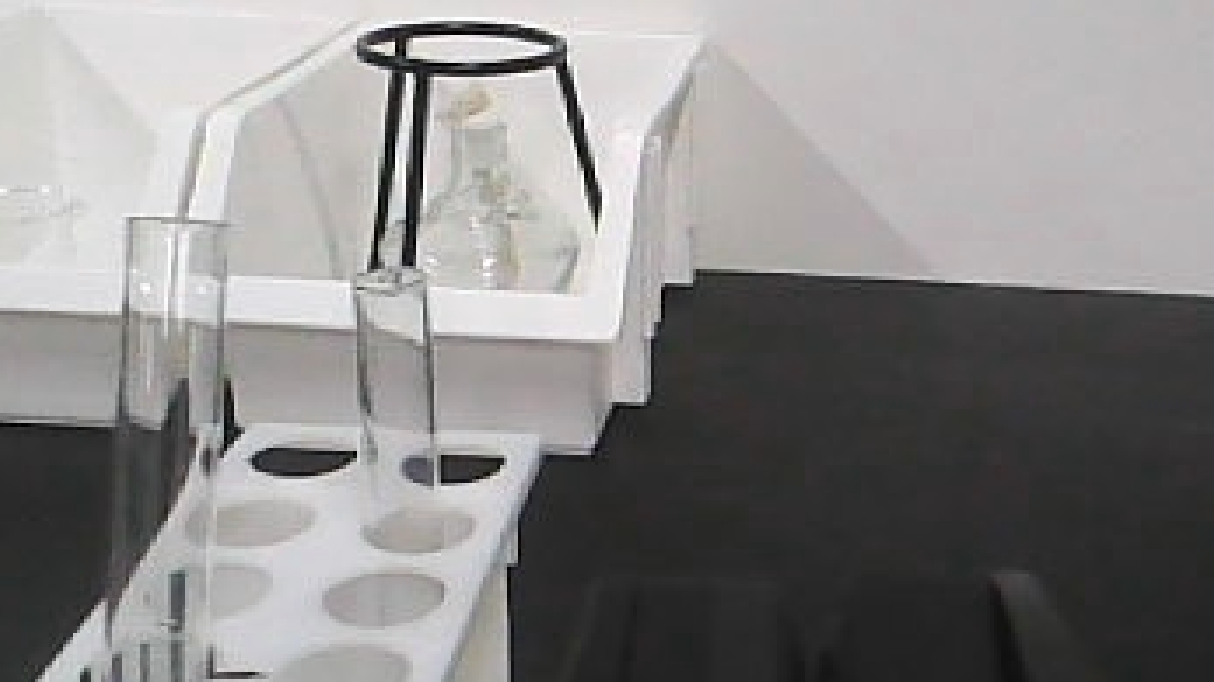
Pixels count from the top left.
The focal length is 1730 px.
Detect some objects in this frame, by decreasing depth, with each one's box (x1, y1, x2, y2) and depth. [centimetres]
1. black ring stand: [353, 21, 602, 269], 69.6 cm
2. clear glass flask: [378, 84, 581, 290], 69.2 cm
3. white plastic bin: [192, 31, 700, 451], 67.9 cm
4. clear glass tube: [353, 266, 437, 521], 35.6 cm

